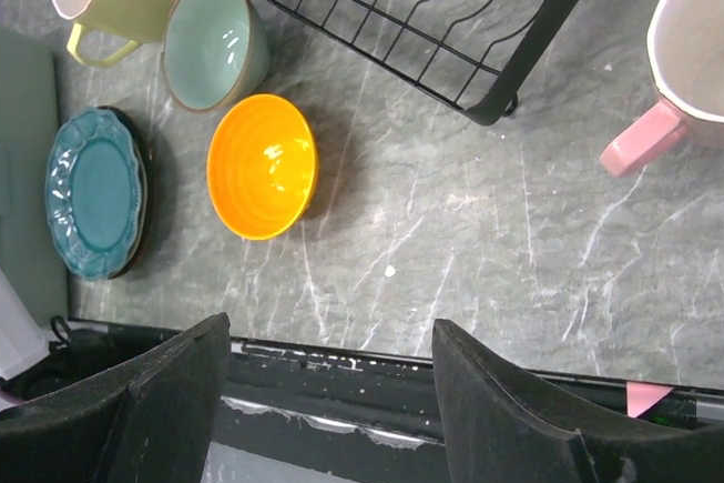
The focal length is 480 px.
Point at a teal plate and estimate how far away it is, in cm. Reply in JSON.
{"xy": [94, 185], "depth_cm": 59.8}
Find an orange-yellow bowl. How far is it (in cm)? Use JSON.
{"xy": [261, 154], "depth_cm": 45.4}
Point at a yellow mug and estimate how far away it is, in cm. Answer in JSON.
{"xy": [133, 27], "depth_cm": 49.0}
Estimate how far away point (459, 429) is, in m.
0.110
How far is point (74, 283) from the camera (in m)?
0.690
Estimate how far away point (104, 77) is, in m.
0.621
